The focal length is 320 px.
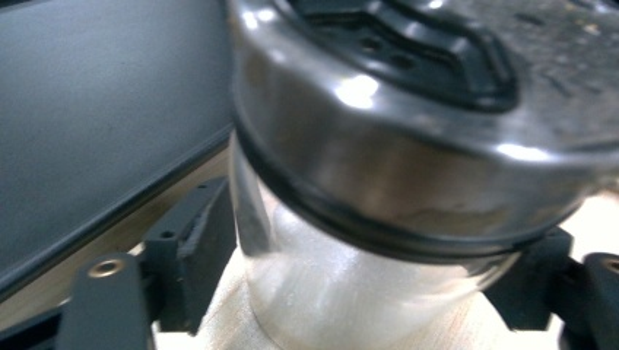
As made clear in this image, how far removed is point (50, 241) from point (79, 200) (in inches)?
0.76

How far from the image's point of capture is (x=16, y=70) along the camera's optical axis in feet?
0.53

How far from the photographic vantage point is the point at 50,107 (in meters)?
0.15

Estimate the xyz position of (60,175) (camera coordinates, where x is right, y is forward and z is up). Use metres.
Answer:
(-0.100, 0.127, 0.000)

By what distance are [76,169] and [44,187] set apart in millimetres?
12

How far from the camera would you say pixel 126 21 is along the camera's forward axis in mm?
204

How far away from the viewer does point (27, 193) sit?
0.12 m

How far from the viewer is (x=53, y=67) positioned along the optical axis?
0.551 ft

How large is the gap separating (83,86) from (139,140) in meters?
0.05

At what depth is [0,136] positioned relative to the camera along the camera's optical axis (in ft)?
0.44

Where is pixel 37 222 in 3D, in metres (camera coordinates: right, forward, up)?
(-0.098, 0.113, -0.017)

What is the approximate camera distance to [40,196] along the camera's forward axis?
12.0cm

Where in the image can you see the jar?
(380, 183)

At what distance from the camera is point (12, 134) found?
137mm
